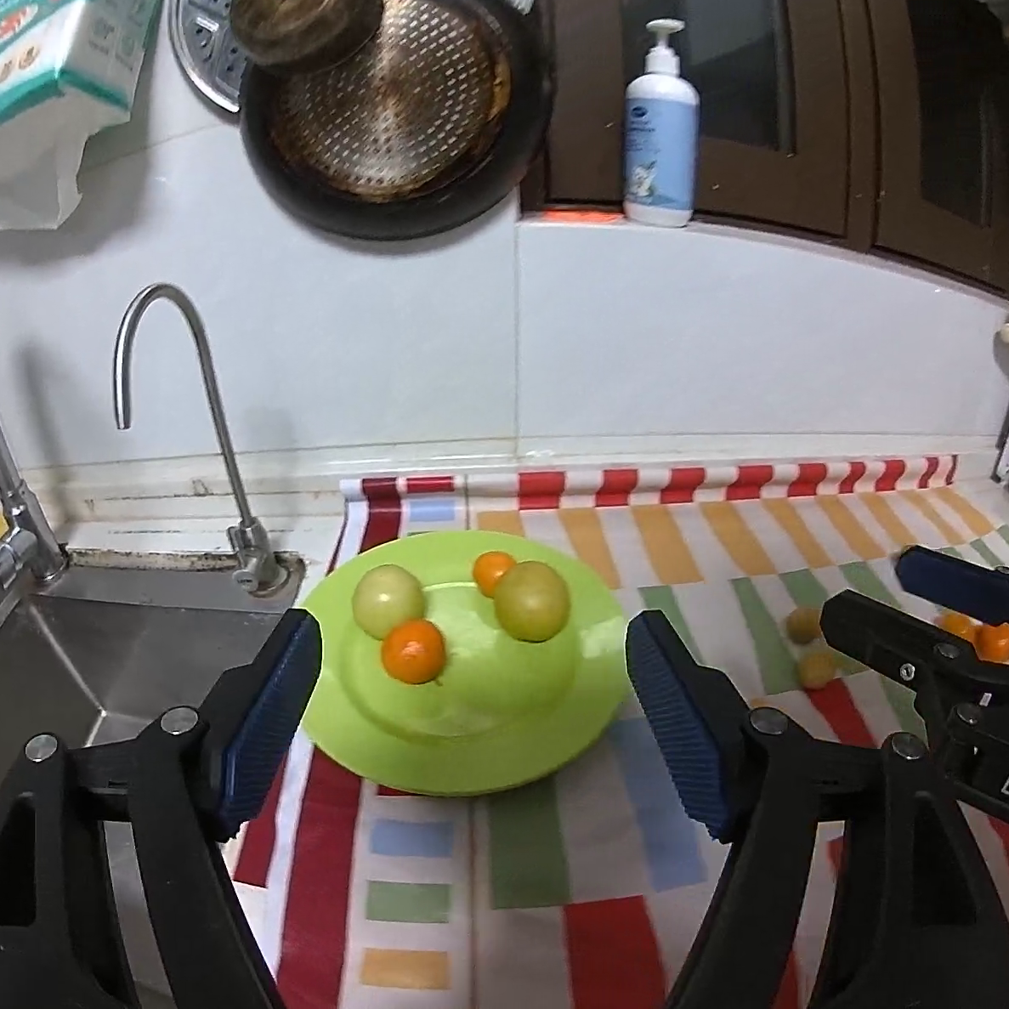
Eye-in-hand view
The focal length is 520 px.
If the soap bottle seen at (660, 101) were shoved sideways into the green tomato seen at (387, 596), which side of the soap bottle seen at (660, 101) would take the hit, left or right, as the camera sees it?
left

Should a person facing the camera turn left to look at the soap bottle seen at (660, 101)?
yes

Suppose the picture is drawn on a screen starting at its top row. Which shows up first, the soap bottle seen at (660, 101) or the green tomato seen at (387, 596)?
the soap bottle

